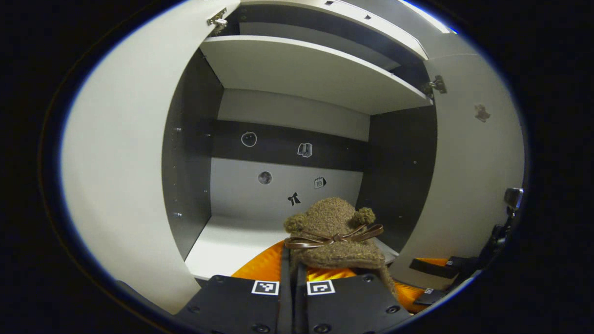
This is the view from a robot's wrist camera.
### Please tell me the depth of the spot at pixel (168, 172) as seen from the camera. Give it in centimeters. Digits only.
16.4

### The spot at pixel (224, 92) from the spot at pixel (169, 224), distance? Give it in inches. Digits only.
16.7

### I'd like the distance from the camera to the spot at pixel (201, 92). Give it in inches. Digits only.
9.3

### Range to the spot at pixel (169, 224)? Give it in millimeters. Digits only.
148

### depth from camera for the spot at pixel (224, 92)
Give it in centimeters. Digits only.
38.7

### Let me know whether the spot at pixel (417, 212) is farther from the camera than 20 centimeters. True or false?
True.

